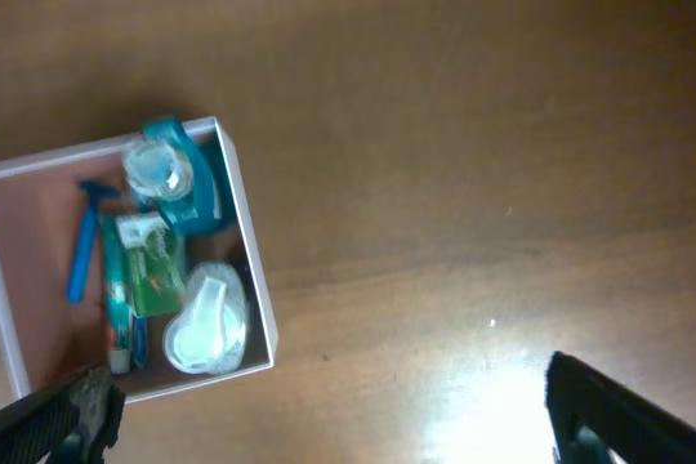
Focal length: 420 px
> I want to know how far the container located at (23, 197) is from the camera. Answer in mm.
It's 365mm away.
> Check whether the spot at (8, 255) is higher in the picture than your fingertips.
Yes.
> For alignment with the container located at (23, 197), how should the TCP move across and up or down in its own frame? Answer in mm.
You'd move 257mm left and 54mm down.
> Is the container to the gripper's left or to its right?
The answer is left.
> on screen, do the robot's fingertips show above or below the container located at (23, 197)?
The robot's fingertips appear below the container located at (23, 197) in the shot.
